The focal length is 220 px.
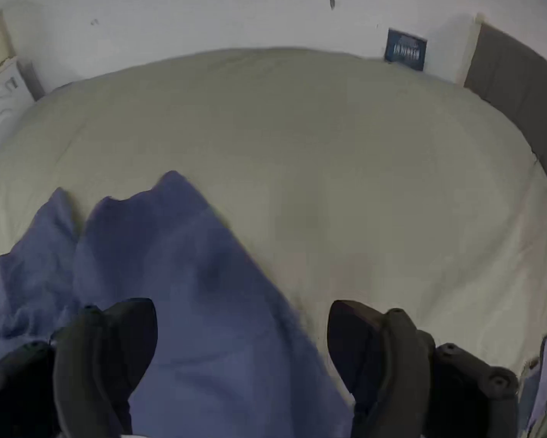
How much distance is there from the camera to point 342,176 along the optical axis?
251 mm

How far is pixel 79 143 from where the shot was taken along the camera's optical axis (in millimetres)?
305

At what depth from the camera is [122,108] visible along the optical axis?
375 millimetres

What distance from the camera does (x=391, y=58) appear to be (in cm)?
60.6

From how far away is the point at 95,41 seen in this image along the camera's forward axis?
1.682ft

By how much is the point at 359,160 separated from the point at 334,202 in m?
0.08

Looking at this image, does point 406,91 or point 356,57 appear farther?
point 356,57

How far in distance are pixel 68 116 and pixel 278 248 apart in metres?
0.72

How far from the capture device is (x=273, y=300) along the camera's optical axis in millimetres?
172

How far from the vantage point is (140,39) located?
560mm

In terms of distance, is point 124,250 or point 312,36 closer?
point 124,250

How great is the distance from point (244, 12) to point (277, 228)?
2.563 ft

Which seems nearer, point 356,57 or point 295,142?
point 295,142

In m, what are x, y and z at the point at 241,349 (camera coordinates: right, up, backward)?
(-0.022, -0.102, -0.150)

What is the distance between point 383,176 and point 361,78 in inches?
14.03

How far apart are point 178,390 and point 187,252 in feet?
0.41

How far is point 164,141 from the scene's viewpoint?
0.949ft

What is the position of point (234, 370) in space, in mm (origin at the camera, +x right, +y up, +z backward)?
(-26, -117, -141)

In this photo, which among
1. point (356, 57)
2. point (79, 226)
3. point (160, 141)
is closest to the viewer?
point (79, 226)

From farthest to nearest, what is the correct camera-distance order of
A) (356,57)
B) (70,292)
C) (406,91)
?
1. (356,57)
2. (406,91)
3. (70,292)

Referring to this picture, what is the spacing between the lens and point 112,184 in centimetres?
24.2

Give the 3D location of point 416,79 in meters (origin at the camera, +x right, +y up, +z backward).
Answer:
(0.462, 0.413, -0.496)

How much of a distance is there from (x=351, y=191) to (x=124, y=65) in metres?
1.05
